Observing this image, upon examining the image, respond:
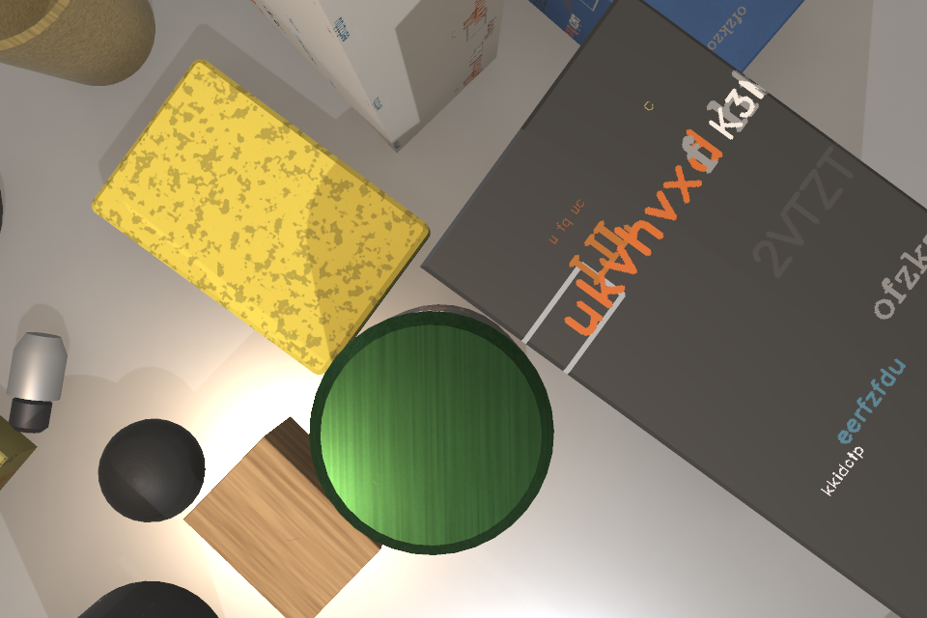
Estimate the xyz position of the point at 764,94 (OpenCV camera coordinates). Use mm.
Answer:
(55, -39, 183)

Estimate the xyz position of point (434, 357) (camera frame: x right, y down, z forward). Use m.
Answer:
(-0.009, 0.014, 0.297)

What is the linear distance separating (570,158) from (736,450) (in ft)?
0.203

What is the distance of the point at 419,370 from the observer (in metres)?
0.297

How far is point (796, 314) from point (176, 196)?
26.5 cm

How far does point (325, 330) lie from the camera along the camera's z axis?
38.2 centimetres

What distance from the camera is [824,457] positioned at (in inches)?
7.26

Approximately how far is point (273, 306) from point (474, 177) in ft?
0.316

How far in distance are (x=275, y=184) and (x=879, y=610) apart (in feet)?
0.977

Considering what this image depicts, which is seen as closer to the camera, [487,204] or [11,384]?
[487,204]

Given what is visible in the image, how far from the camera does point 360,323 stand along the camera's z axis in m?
0.384

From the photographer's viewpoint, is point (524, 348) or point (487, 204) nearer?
point (487, 204)

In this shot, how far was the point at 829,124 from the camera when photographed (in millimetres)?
405

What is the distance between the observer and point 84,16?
321 mm

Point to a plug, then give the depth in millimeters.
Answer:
(36, 380), 388 millimeters

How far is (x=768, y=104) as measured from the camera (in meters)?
0.183

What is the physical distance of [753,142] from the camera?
18.3 cm

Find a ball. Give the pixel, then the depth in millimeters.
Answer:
(152,470), 369 millimeters
